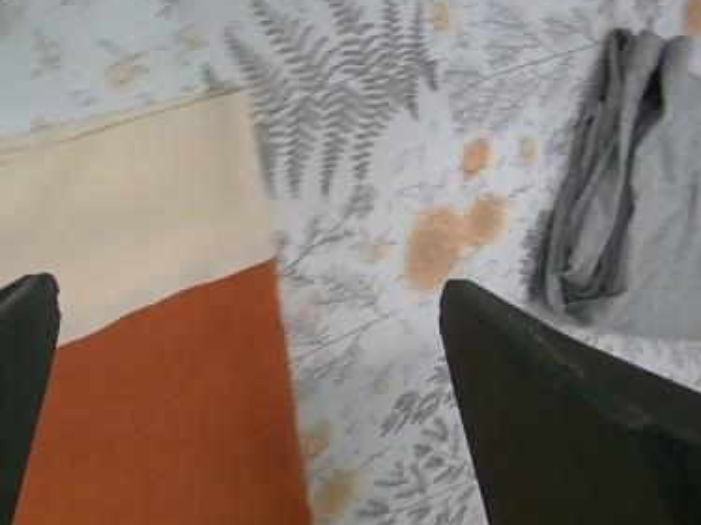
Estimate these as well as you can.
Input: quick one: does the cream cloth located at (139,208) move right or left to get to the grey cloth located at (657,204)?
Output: right
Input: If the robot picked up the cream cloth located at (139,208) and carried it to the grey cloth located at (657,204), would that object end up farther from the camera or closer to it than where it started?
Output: farther
